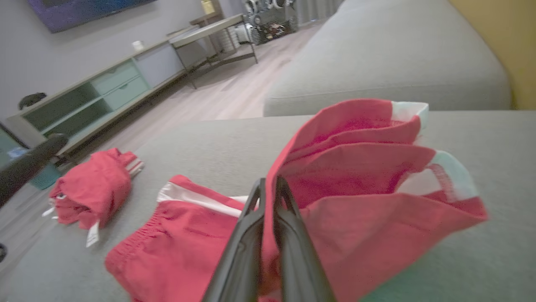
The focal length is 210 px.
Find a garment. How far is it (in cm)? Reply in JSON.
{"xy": [90, 193], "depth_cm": 30.4}
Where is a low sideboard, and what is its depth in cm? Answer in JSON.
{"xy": [96, 92], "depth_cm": 173.1}
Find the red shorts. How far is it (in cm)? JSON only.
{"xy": [356, 180], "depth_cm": 12.9}
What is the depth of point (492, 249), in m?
0.139
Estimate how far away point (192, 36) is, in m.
1.897
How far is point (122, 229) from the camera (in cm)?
29.2
